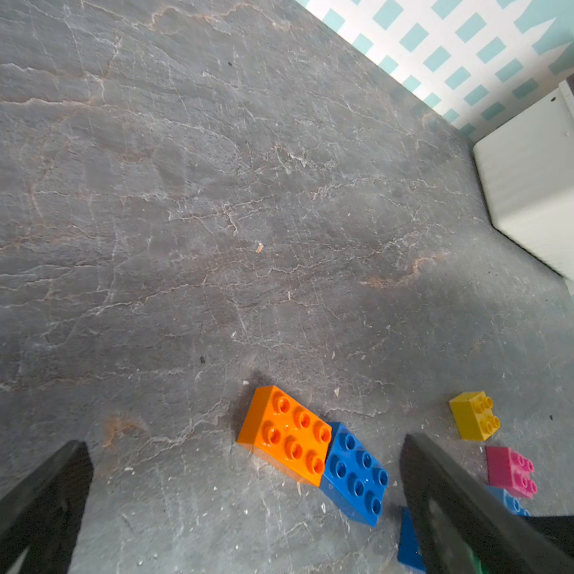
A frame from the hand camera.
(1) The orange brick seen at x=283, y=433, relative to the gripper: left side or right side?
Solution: right
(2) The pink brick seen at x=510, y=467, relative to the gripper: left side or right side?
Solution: right
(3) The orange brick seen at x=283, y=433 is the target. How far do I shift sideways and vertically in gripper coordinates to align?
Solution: right by 2.3 centimetres and down by 6.2 centimetres
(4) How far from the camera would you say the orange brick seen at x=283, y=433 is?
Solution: 17.5 centimetres
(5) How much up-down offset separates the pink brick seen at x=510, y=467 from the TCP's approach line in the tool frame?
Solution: down by 18.1 centimetres
